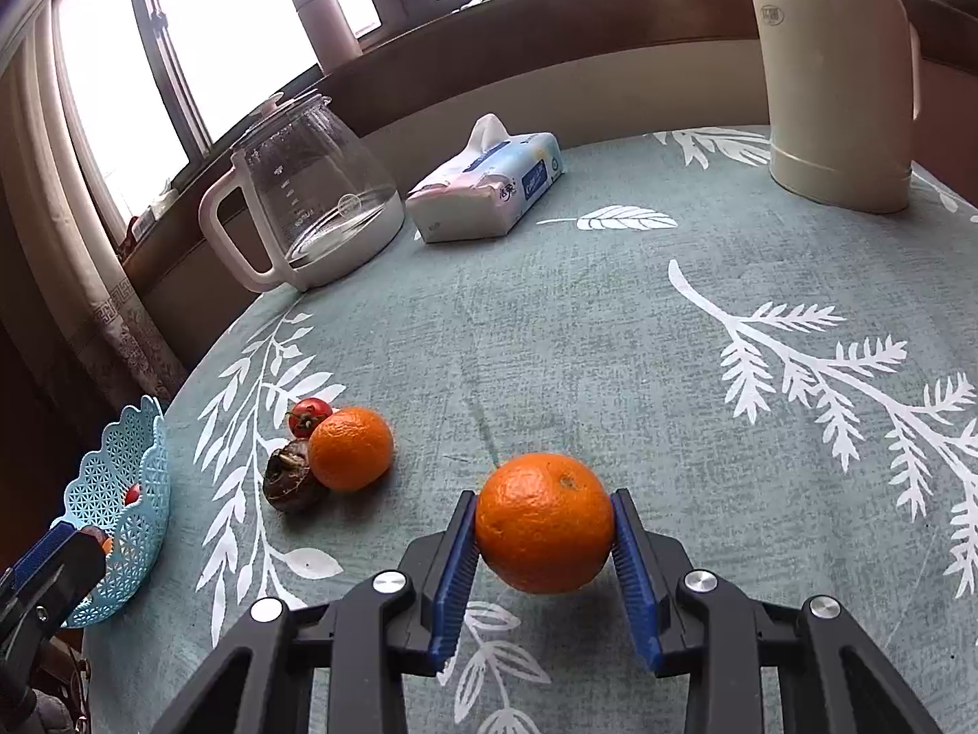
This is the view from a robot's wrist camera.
**Question:** Coming at the orange seen at (542, 509) from the same side as the cherry tomato seen at (306, 416): is that the left or right in the camera image?
**Answer:** left

**Question:** Counting the cherry tomato seen at (306, 416) and the orange seen at (542, 509), how many lie further left in the image than the orange seen at (542, 509): one or none?
**Answer:** one

**Question:** By the rule that equal-sized things look smaller with distance, which of two equal-sized objects at these positions would seem largest, the cherry tomato seen at (306, 416) or the orange seen at (542, 509)?
**Answer:** the orange

**Question:** If you set aside whichever of the cherry tomato seen at (306, 416) and the orange seen at (542, 509) is farther from the camera, is the cherry tomato seen at (306, 416) what remains?
**Answer:** no

**Question:** To put the grey-green cloth seen at (851, 407) at the image centre by turning the camera, should the camera turn right or left?
**Answer:** right

